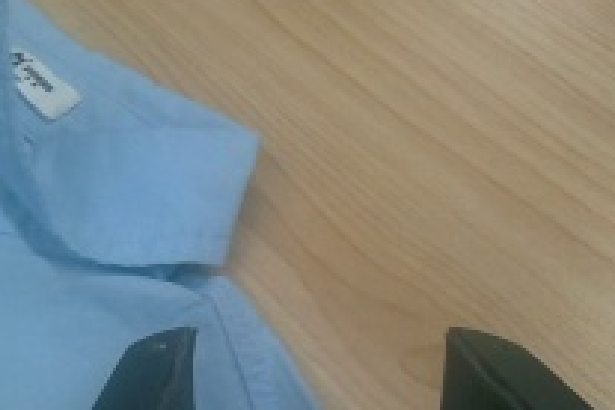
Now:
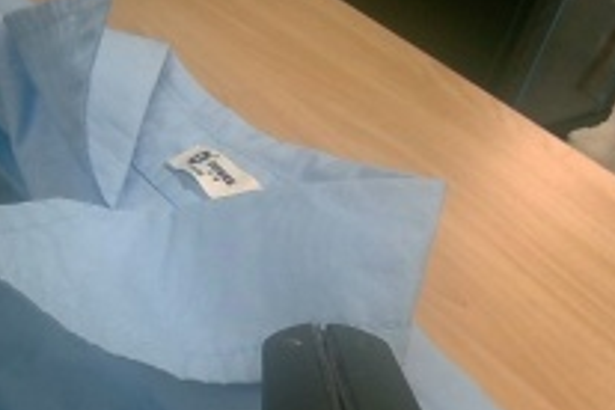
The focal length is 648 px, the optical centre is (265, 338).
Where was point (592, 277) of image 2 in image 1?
[399, 27]
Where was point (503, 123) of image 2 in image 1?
out of view
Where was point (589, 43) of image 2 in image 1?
out of view
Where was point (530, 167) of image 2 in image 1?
out of view
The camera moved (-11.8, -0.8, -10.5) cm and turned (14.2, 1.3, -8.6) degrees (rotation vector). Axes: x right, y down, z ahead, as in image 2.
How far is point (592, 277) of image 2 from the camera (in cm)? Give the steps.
Same point in image 1: (399, 27)
Lens distortion: small
With the camera's turn undone = (399, 27) rotated by (-14.2, -1.3, 8.6) degrees = (404, 227)
Parallax in x = 404 - 592 = -188 px
Pixels from centre = 404 - 265 = 139 px
Depth = (focal length × move right - pixels from centre × move ahead) / parallax = (648 × (-11.8) - 139 × (-10.5)) / (-188) = (-7646.4 - (-1459.5)) / (-188) = -6186.9 / (-188) = 32.9 cm
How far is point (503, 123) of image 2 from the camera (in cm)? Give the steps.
Same point in image 1: out of view, so can't triangulate
Depth ≈ 42.6 cm
